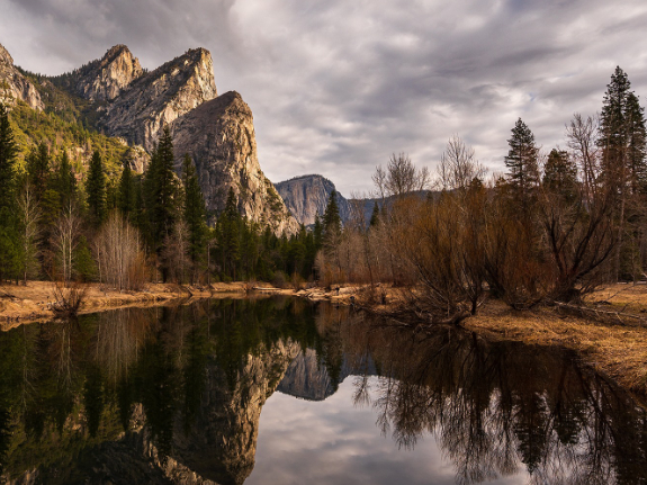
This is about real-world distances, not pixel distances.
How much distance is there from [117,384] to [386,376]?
803 cm

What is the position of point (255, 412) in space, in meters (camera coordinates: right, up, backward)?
(-1.77, -4.25, -9.92)

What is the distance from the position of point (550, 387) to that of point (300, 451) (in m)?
6.76

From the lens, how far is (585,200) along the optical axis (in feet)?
65.6

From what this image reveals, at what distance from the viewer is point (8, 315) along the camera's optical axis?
20041mm

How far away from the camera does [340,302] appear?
141 ft

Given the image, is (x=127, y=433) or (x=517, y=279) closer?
(x=127, y=433)

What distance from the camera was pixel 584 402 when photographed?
9.70 meters

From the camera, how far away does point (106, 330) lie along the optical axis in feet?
61.9

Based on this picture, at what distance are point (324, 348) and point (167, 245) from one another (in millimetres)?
35547

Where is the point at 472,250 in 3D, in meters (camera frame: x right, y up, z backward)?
(6.92, -0.32, -20.26)

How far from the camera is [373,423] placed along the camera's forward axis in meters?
9.42

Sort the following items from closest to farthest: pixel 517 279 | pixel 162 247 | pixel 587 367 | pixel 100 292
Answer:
pixel 587 367 < pixel 517 279 < pixel 100 292 < pixel 162 247

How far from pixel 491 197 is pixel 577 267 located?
524 cm

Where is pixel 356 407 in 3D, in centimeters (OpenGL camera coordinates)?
(73, -423, -1055)

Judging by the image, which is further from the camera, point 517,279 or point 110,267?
point 110,267

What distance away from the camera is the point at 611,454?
7244 mm

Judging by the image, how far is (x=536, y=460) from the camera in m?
7.05

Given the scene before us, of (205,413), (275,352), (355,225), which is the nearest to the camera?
(205,413)

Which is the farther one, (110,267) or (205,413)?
(110,267)

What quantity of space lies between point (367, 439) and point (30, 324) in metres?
19.6

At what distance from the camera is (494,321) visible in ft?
67.6

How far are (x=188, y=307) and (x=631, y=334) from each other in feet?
96.9
